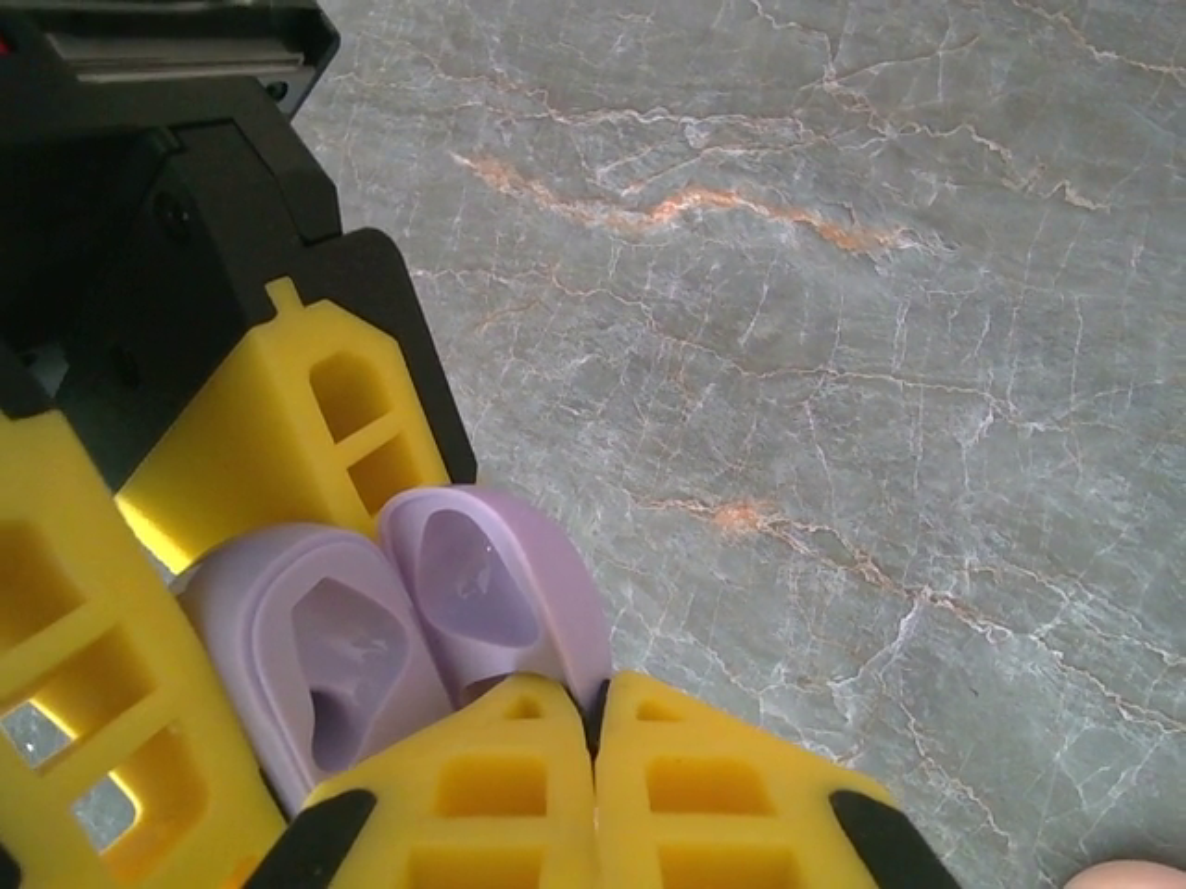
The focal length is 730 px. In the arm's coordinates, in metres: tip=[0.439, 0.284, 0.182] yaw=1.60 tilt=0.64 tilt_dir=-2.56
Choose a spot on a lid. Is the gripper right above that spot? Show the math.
Lid: pixel (492, 575)
Going straight down, the gripper lands at: (778, 580)
Error right in the picture ≈ -0.007 m
Error up in the picture ≈ 0.018 m
Picture right, in the arm's axes = (cos(yaw), sin(yaw)) = (cos(1.60), sin(1.60)) = (-0.029, 1.000)
Picture up, in the arm's axes = (-sin(yaw), cos(yaw)) = (-1.000, -0.029)
Move = error right × picture right + error up × picture up = -0.007 × (-0.029, 1.000) + 0.018 × (-1.000, -0.029) = (-0.018, -0.008) m
Goal = tip + move = (0.439, 0.284) + (-0.018, -0.008) = (0.421, 0.276) m
Length of the move = √((-0.018)² + (-0.008)²) = 0.01970 m
Lined up (within 0.02 m)? 0.01970 < 0.02, so yes
